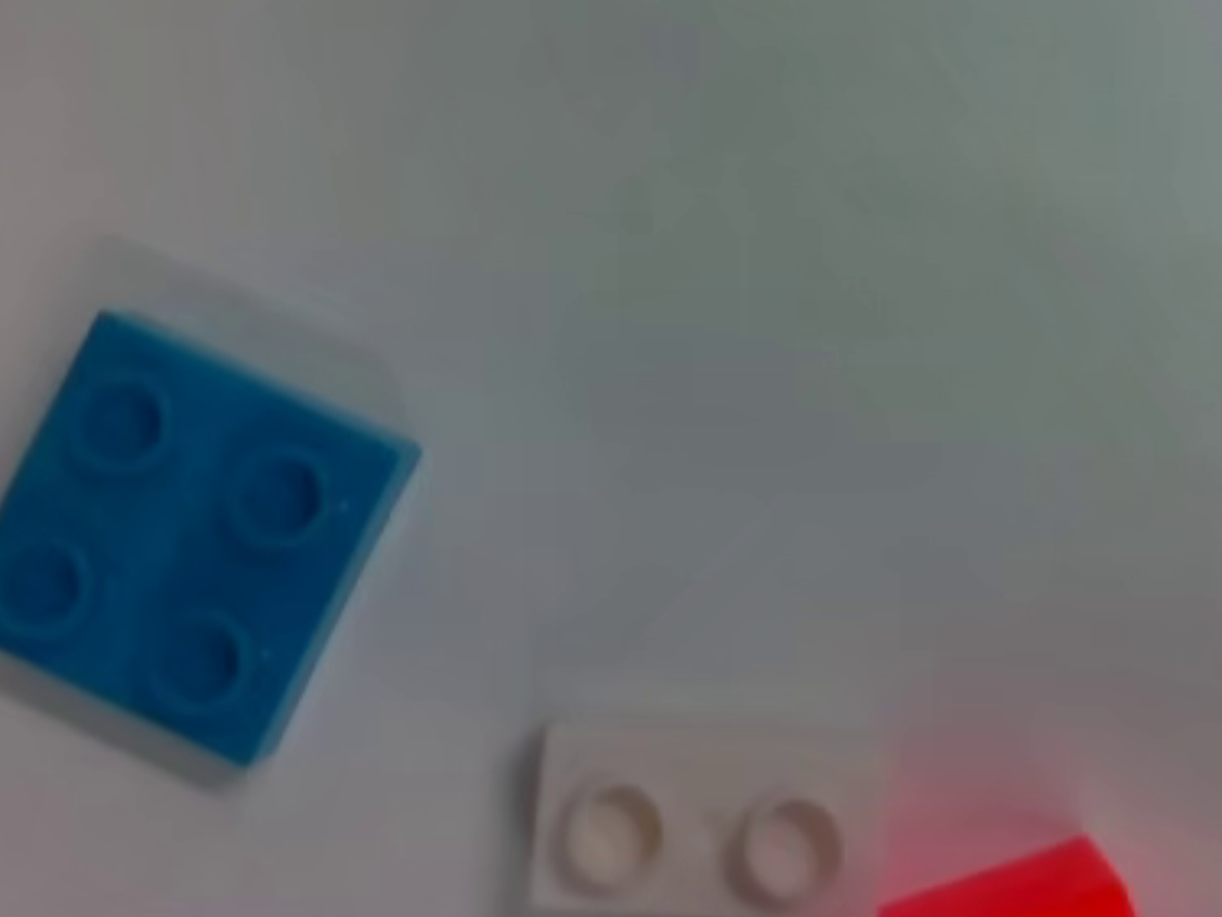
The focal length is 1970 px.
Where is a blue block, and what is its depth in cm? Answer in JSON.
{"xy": [177, 534], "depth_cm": 17.9}
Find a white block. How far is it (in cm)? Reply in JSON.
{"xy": [710, 821], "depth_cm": 18.0}
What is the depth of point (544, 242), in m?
0.192
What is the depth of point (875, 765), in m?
0.187
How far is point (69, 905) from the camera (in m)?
0.185
